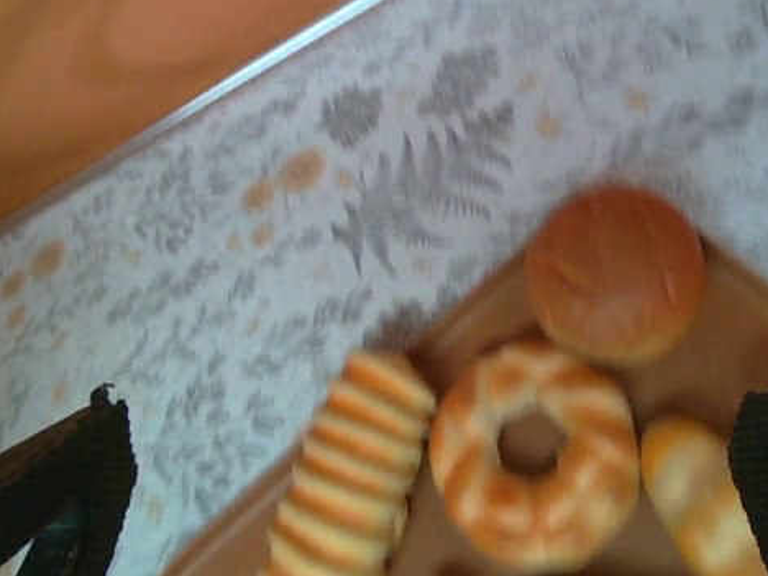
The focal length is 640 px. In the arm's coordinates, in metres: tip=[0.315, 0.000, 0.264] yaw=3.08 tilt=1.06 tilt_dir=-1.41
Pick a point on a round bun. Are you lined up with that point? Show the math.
Round bun: at (616, 273)
Spot straight below the gripper: (636, 546)
Error right in the image ~ 0.015 m (measured parallel to the ground, though from here the point appears left of the landing spot)
Error up in the image ~ 0.115 m
Image right, in the arm's axes = (cos(yaw), sin(yaw)) = (cos(3.08), sin(3.08)) = (-0.998, 0.062)
Image up, in the arm's axes = (-sin(yaw), cos(yaw)) = (-0.062, -0.998)
Move = error right * image right + error up * image up = 0.015 * (-0.998, 0.062) + 0.115 * (-0.062, -0.998) = (-0.022, -0.114) m
New position = tip + move = (0.315, 0.000) + (-0.022, -0.114) = (0.293, -0.114) m
Length of the move = sqrt((-0.022)**2 + (-0.114)**2) = 0.116 m
Lined up (within 0.02 m)? 0.116 >= 0.02, so no
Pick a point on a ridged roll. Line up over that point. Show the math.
Ridged roll: at (353, 473)
Spot straight below the gripper: (636, 546)
Error right in the image ~ -0.125 m
Error up in the image ~ 0.033 m
Image right, in the arm's axes = (cos(yaw), sin(yaw)) = (cos(3.08), sin(3.08)) = (-0.998, 0.062)
Image up, in the arm's axes = (-sin(yaw), cos(yaw)) = (-0.062, -0.998)
Move = error right * image right + error up * image up = -0.125 * (-0.998, 0.062) + 0.033 * (-0.062, -0.998) = (0.123, -0.041) m
New position = tip + move = (0.315, 0.000) + (0.123, -0.041) = (0.438, -0.041) m
Length of the move = sqrt(0.123**2 + (-0.041)**2) = 0.130 m
Already lined up (within 0.02 m)? 0.130 >= 0.02, so no
